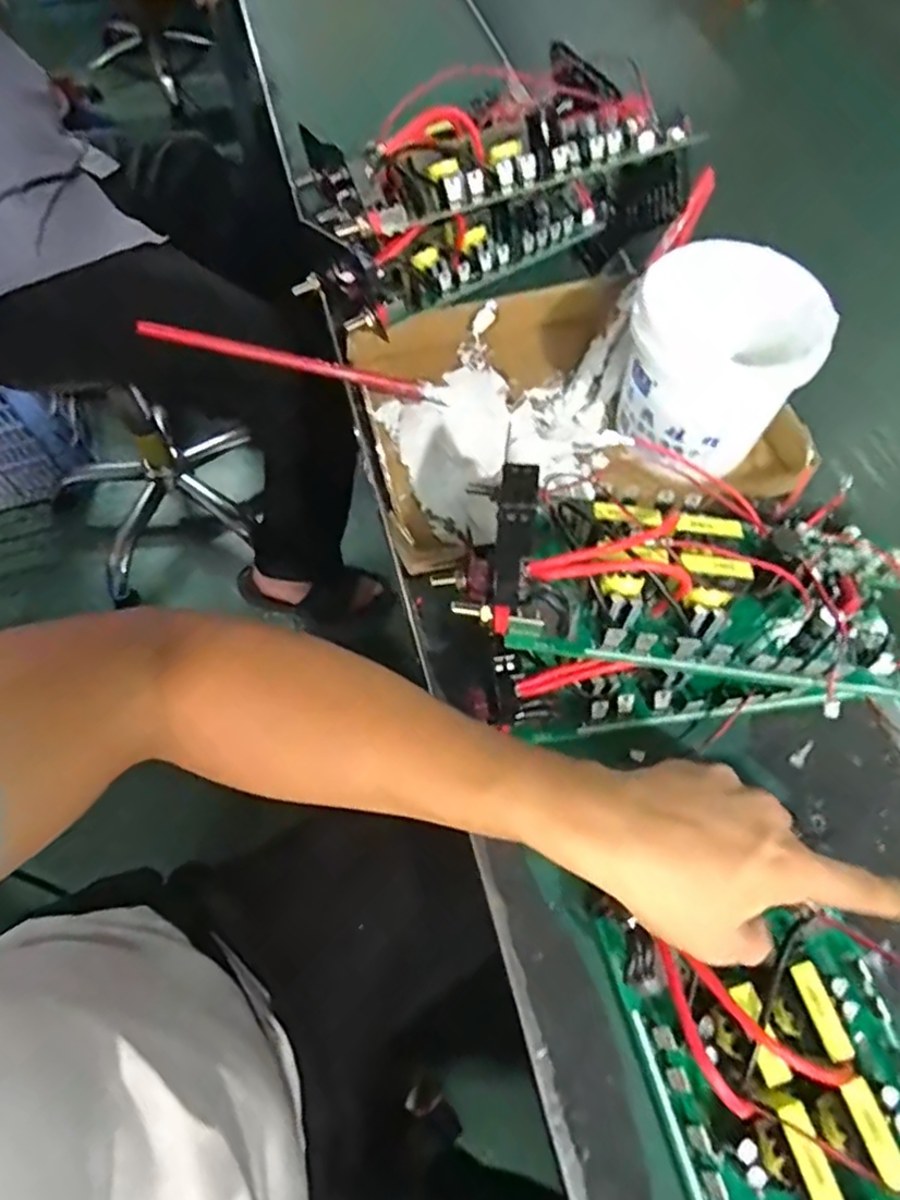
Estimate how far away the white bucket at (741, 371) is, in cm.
49.2
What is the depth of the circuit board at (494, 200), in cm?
55.1
